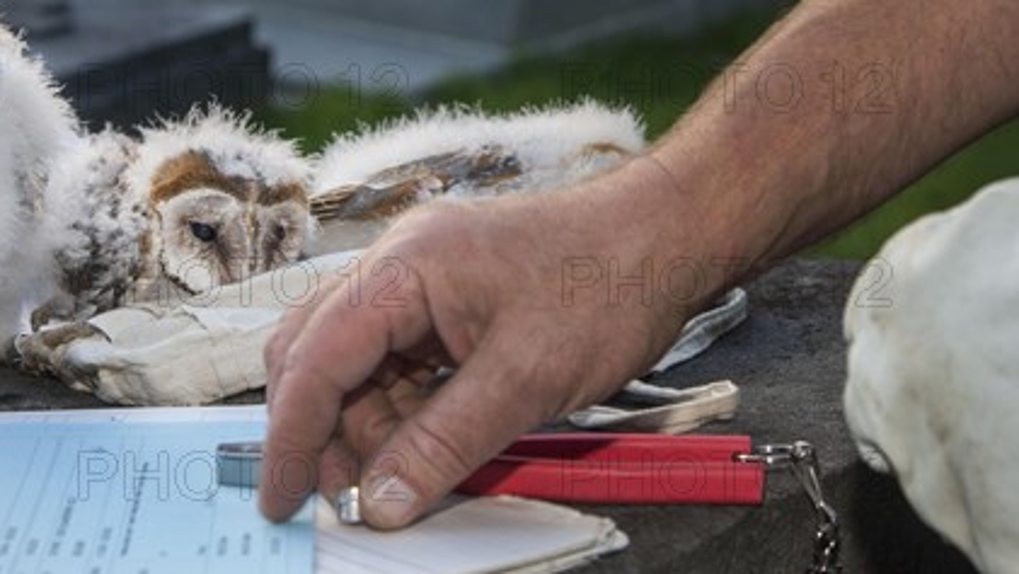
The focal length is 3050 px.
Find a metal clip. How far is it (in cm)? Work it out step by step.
Location: (816, 500)
Edge pixels: (780, 446), (838, 570)
Size in the image = √((838 − 780)² + (570 − 446)²) = 137 px
Real size ≈ 4.7 cm
Distance from the camera = focal length × real size ÷ size in the image = 3050 × 4.7 ÷ 137 = 104.6 cm
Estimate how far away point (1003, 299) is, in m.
0.951
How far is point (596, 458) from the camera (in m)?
1.040
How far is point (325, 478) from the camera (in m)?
1.035
